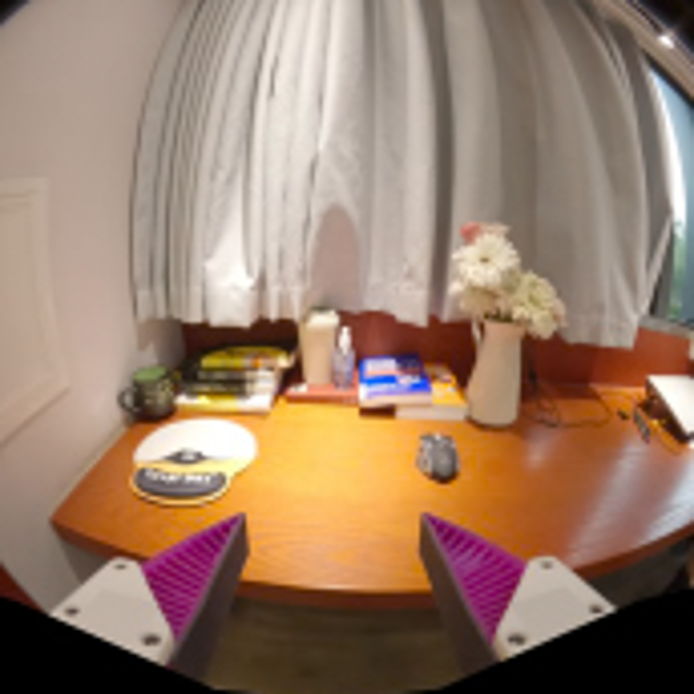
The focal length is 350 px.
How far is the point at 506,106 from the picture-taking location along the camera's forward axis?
63.6 cm

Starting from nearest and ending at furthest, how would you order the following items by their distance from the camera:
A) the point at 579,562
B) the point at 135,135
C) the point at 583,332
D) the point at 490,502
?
1. the point at 579,562
2. the point at 490,502
3. the point at 135,135
4. the point at 583,332

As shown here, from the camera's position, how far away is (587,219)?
642mm

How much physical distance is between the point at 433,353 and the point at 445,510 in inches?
19.00

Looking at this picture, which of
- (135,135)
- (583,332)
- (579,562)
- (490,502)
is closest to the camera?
(579,562)

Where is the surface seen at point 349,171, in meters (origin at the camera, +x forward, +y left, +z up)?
(0.634, -0.008, 0.346)

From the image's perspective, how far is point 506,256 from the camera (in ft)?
1.815

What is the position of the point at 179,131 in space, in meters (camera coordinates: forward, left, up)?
(0.580, 0.341, 0.471)

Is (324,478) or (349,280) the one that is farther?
(349,280)

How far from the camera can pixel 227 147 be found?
574 millimetres

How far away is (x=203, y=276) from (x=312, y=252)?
0.214 meters

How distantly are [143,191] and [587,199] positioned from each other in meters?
0.986

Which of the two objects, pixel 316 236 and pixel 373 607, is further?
pixel 316 236

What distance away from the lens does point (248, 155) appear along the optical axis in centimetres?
58.3

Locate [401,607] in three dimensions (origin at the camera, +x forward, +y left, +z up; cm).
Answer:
(33.1, -7.0, -30.5)

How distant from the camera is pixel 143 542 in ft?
1.182

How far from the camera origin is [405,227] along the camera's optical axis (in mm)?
670

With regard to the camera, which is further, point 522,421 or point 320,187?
point 522,421

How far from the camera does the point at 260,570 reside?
349 millimetres

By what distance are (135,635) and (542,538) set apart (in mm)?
510

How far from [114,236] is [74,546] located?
1.944 feet

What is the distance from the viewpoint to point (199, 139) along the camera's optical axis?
22.23 inches

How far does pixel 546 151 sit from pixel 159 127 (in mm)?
901
